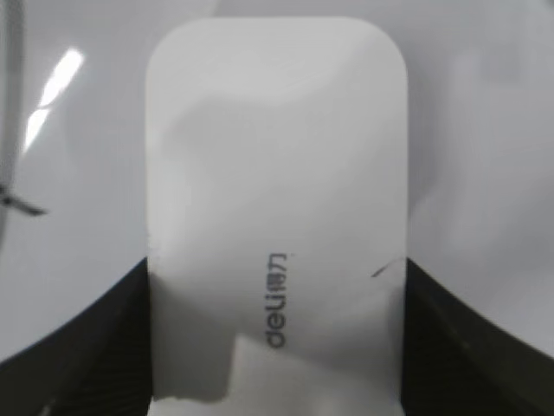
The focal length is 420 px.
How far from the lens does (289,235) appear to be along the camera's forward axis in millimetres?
103

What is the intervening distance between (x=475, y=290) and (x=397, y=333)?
0.151 ft

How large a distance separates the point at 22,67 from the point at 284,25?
0.275 ft

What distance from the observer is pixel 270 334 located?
4.14 inches

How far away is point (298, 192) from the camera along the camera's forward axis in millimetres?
102

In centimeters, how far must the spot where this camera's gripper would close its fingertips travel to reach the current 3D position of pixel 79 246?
6.4

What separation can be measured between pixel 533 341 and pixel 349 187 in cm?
8.7

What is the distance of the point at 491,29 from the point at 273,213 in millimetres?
84

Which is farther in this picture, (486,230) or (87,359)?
(486,230)

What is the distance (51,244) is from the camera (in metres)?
0.14

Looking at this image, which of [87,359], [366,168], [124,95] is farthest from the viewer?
[124,95]

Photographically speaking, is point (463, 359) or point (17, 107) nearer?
point (463, 359)

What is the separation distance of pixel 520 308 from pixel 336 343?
68mm

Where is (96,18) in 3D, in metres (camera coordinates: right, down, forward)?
(-0.054, -0.051, 0.126)

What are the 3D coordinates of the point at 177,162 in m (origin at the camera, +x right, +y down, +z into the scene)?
(-0.025, -0.007, 0.102)

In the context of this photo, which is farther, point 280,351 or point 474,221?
point 474,221

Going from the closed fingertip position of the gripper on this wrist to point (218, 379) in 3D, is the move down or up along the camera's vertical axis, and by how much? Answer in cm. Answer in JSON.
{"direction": "down", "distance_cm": 2.1}

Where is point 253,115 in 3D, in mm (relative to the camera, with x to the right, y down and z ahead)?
(-6, -18, 101)

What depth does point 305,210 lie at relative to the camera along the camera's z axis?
4.02 inches

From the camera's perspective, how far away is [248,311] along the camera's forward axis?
0.10m

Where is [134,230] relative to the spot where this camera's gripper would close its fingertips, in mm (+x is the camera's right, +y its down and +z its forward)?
(-44, -13, 13)

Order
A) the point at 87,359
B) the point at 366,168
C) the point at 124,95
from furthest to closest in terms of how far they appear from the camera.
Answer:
the point at 124,95
the point at 366,168
the point at 87,359

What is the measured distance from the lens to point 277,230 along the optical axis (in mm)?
103

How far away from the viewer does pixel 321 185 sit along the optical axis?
102mm

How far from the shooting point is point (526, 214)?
130 millimetres

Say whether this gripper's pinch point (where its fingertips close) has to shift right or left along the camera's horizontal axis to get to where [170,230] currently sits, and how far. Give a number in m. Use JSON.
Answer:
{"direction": "left", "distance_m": 0.025}
